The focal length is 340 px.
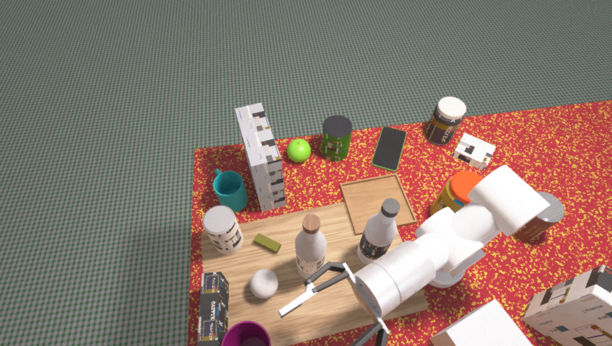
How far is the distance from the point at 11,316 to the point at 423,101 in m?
2.579

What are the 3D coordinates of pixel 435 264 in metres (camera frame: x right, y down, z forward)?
(0.205, 0.146, 0.540)

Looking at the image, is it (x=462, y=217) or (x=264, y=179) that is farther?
(x=264, y=179)

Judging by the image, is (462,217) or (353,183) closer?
(462,217)

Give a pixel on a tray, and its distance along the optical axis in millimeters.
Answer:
(372,197), 855 millimeters

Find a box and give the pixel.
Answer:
(262, 156)

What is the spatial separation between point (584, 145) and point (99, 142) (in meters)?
2.405

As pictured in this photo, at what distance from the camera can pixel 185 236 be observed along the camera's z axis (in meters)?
1.805

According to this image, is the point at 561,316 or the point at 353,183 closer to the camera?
the point at 561,316

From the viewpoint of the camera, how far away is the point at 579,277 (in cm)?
59.2

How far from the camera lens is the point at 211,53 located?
8.618 feet

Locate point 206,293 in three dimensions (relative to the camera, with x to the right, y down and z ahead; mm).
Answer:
(-189, 230, 648)

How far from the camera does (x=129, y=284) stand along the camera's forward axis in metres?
1.670

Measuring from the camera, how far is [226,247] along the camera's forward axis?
0.739m

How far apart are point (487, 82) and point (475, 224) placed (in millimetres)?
2294

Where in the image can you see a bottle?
(309, 246)

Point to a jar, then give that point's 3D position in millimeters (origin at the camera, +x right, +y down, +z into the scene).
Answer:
[444,120], at (353, -133, 865)

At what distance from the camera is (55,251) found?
1.763m

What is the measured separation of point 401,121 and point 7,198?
7.851 ft

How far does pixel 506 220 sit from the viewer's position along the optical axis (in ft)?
1.652

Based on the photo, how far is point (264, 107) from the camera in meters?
2.319
